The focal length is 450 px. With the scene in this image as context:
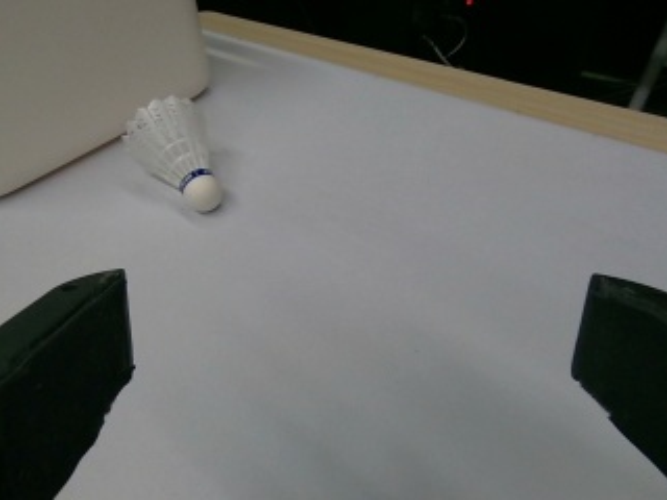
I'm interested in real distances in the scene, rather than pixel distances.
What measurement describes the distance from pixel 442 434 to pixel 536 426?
3.8 cm

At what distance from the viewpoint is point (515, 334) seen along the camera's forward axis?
224 millimetres

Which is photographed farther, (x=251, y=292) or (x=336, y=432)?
(x=251, y=292)

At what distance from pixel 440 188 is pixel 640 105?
145.8cm

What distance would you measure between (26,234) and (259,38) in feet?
1.278

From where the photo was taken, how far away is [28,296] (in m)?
0.262

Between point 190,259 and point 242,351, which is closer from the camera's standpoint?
point 242,351

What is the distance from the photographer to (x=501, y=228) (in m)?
0.277

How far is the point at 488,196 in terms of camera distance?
0.983 ft

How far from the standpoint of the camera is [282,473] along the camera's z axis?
183 mm

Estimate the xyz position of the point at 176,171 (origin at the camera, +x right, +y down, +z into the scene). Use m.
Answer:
(-0.107, -0.053, 0.301)

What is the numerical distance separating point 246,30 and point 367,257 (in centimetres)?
44.9

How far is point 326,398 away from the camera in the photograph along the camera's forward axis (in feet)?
0.674

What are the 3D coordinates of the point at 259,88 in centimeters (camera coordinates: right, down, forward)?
(-7.3, -15.8, 43.8)

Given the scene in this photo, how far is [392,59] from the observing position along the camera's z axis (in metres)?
0.516

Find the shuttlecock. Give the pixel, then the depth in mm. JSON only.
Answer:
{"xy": [178, 157], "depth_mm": 302}

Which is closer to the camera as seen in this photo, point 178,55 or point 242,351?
point 242,351

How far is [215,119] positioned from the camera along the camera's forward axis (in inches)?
15.84
